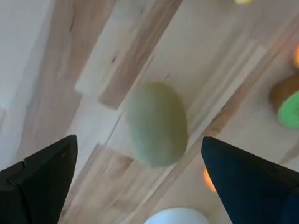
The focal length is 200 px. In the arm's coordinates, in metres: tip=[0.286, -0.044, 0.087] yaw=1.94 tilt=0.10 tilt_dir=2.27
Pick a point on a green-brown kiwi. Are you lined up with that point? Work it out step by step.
Green-brown kiwi: pixel (157, 124)
Spot straight below the gripper: (124, 106)
Offset right in the picture ≈ 0.020 m
Offset up in the picture ≈ -0.003 m
Picture right, in the arm's axes = (cos(yaw), sin(yaw)) = (cos(1.94), sin(1.94)) = (-0.361, 0.933)
Picture up, in the arm's axes = (-sin(yaw), cos(yaw)) = (-0.933, -0.361)
Move = offset right * picture right + offset up * picture up = 0.020 * (-0.361, 0.933) + (-0.003) * (-0.933, -0.361) = (-0.004, 0.020) m
New position = tip + move = (0.286, -0.044) + (-0.004, 0.020) = (0.282, -0.024) m
Distance to move = sqrt((-0.004)^2 + 0.020^2) = 0.02040 m
Lined up (within 0.02 m)? 0.02040 >= 0.02, so no
